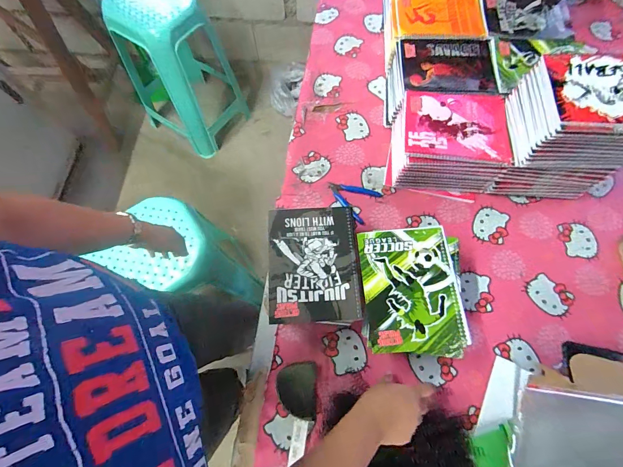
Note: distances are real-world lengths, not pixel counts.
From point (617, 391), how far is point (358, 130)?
659mm

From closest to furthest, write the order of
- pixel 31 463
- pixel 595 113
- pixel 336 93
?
pixel 31 463 → pixel 595 113 → pixel 336 93

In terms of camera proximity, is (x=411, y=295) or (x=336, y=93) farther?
(x=336, y=93)

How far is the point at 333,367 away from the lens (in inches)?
22.66

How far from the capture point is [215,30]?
1.497 metres

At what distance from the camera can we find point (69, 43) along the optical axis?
1.527 meters

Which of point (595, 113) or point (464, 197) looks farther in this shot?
point (464, 197)

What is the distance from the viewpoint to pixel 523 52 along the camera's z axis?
68.3 cm

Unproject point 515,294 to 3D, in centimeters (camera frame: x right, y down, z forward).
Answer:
(40.0, 12.1, 62.0)

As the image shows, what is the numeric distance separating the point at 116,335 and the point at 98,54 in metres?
1.899

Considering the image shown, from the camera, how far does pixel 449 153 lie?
1.997ft

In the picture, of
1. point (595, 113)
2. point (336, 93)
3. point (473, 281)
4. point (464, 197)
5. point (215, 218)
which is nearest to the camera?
point (595, 113)

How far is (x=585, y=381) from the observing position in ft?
1.586

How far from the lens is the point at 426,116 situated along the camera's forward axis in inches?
25.00

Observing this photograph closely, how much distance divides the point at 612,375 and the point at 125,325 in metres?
0.679

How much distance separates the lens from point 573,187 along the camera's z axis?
65.2 cm

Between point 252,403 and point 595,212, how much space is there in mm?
795

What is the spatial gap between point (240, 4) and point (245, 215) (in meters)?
0.920

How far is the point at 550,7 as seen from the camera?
2.437 ft

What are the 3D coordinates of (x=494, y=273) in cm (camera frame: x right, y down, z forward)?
(36.7, 8.2, 63.6)

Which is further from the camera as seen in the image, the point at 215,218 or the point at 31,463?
the point at 215,218

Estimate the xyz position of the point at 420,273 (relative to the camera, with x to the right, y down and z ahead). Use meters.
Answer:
(0.182, 0.067, 0.526)

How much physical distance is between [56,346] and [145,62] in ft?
5.950
